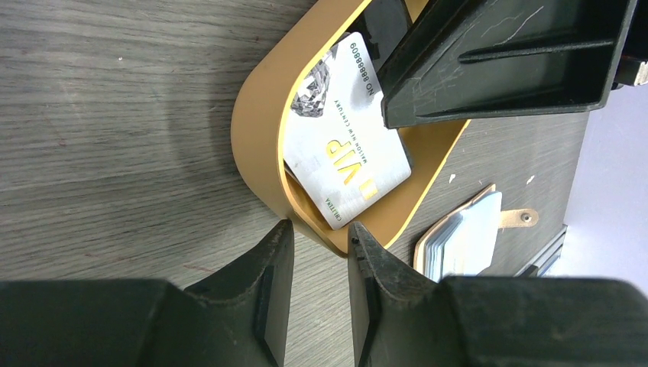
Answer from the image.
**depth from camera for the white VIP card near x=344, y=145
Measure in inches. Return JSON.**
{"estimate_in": 6.2}

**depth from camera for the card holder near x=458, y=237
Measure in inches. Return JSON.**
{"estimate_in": 11.5}

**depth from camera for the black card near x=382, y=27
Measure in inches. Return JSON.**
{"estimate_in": 6.7}

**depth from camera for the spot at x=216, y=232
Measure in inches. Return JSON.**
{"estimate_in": 5.8}

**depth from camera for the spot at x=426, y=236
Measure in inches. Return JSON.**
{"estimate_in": 10.6}

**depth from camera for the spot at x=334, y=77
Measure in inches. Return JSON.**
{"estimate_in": 5.7}

